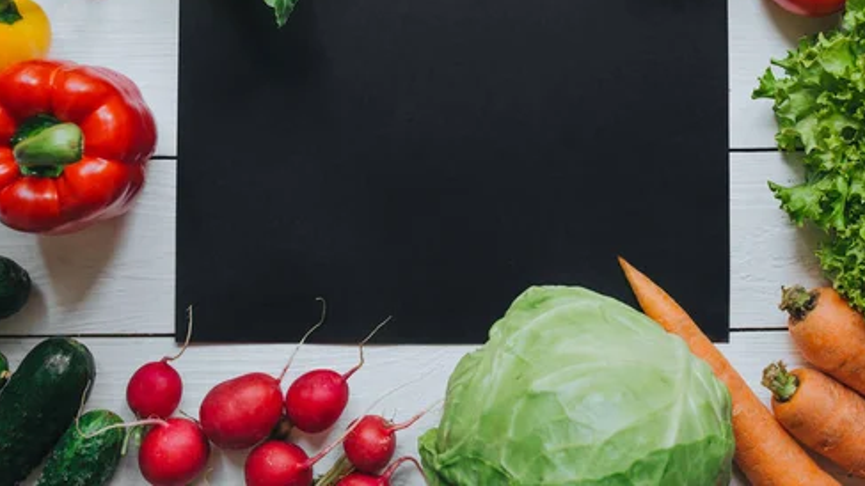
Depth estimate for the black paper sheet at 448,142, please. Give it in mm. Estimated at 752 mm.
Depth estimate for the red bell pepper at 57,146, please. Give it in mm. Estimated at 678 mm.
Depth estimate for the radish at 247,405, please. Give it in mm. Estimated at 717 mm.
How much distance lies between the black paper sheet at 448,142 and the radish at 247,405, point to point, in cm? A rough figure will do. approx 17 cm
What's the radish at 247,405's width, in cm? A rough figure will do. The radish at 247,405: about 3 cm.
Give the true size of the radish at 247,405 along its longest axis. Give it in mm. I'd say 88 mm.
